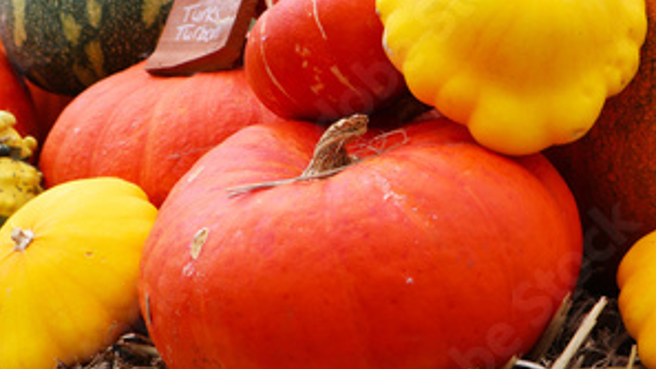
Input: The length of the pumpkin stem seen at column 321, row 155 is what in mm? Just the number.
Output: 87
